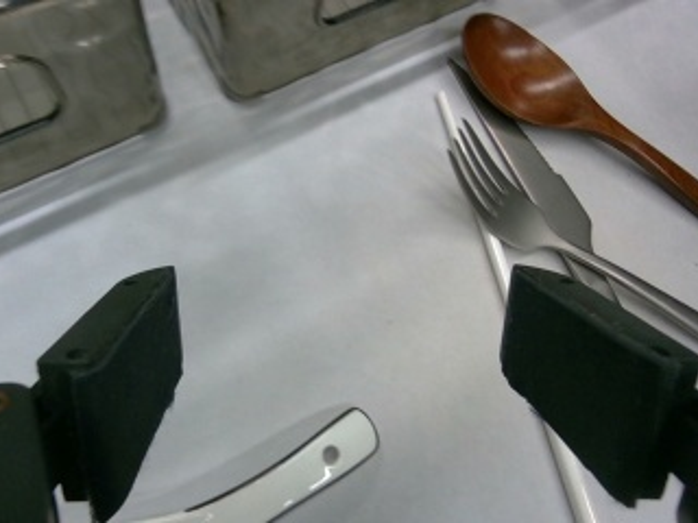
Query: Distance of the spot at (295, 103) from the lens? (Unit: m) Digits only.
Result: 0.201
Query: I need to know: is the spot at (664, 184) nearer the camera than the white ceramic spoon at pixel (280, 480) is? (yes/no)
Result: no
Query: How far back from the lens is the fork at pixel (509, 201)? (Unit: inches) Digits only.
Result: 8.0
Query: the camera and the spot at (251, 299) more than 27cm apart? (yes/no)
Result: no
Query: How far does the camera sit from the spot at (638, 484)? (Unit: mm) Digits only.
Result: 74
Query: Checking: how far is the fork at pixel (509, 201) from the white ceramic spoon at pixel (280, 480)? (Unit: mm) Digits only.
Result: 140
